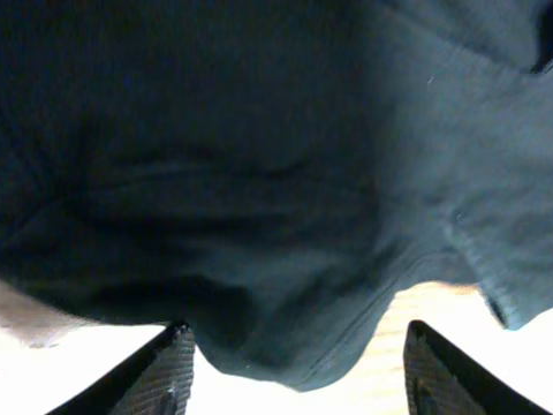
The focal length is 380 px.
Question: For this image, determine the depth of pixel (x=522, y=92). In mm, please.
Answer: About 122mm

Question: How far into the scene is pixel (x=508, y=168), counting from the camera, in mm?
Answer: About 129mm

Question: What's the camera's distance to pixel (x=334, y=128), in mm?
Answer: About 106mm

